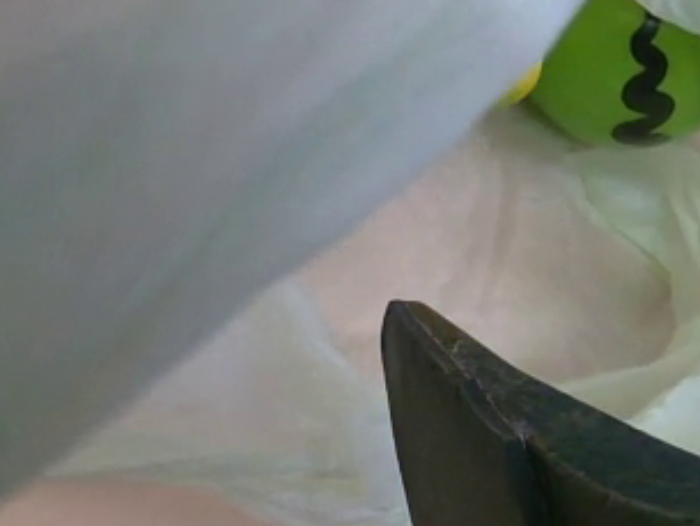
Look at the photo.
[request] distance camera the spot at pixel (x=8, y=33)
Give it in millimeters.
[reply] It's about 231 millimeters away.
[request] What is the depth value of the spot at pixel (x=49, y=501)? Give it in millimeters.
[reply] Around 245 millimeters.
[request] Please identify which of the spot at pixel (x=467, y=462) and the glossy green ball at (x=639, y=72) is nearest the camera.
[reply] It's the spot at pixel (x=467, y=462).
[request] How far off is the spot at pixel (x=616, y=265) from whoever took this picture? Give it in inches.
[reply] I'd estimate 13.5 inches.
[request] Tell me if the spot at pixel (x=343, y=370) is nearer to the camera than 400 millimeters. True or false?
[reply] True.
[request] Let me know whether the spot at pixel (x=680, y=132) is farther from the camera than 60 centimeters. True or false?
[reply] False.
